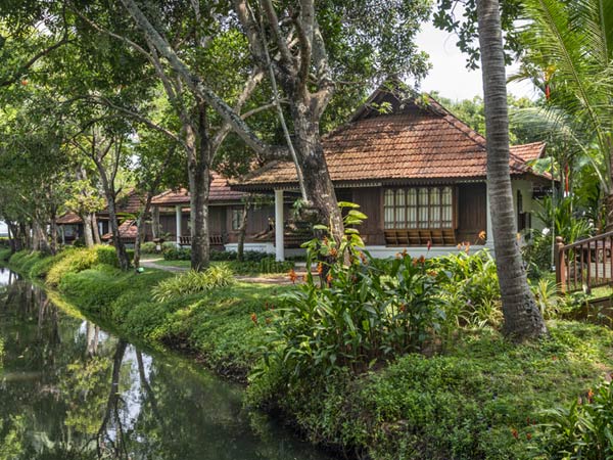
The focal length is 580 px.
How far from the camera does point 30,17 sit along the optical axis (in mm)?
12484

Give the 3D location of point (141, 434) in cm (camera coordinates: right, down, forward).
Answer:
(-217, 270, 760)

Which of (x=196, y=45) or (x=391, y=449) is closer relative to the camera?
(x=391, y=449)

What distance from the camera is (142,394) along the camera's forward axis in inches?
370

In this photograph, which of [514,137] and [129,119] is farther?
[514,137]

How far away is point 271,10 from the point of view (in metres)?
8.81

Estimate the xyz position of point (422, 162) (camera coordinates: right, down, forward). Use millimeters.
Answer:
(3465, -2030, 17234)

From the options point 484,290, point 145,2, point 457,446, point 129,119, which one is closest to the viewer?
point 457,446

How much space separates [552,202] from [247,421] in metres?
10.5

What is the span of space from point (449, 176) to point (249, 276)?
6.78 meters

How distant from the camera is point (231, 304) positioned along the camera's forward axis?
12047mm

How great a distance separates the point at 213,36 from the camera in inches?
499

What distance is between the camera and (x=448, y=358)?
260 inches

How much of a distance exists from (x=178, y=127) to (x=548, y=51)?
11717 millimetres

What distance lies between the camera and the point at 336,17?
1337 centimetres

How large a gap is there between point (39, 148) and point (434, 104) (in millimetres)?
11937

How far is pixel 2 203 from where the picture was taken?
35531 mm

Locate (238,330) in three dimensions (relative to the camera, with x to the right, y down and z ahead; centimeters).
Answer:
(-121, 179, 1028)

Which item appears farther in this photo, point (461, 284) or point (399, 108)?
point (399, 108)

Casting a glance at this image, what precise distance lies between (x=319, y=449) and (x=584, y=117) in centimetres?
763

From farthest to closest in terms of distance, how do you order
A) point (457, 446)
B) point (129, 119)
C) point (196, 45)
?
1. point (129, 119)
2. point (196, 45)
3. point (457, 446)

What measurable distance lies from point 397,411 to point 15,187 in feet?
83.3

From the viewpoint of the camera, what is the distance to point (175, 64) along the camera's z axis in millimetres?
9367
